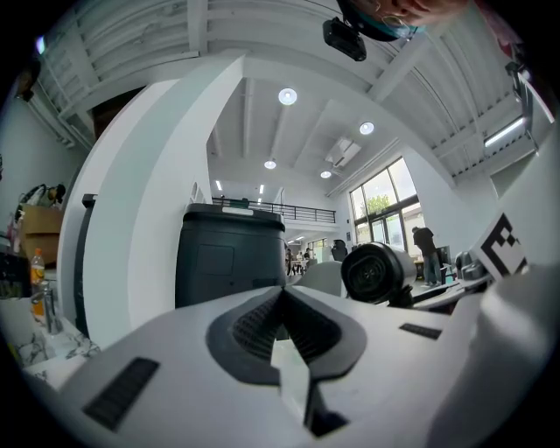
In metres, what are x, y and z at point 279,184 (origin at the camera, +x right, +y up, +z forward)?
(-0.075, 1.848, 6.081)

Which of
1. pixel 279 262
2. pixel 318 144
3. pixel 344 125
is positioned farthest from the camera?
pixel 318 144

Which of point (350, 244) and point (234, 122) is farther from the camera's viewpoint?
point (350, 244)

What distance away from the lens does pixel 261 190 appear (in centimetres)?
603.2

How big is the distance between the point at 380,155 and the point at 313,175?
3.274 meters

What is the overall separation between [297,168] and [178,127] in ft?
21.095

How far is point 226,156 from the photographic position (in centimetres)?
536.7

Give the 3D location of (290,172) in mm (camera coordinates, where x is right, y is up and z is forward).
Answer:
(435, 2469, 6201)

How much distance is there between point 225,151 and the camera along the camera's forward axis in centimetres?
529.4

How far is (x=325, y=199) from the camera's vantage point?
22.107ft

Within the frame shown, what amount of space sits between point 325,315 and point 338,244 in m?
2.412

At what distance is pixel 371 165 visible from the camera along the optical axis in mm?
4679

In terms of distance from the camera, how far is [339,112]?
3468mm

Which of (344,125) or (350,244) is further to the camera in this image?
(350,244)

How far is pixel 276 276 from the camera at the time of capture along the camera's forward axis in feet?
1.887

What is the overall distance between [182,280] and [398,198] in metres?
6.090

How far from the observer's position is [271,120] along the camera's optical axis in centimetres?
407.4

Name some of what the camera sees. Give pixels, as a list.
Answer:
- hair dryer (375, 273)
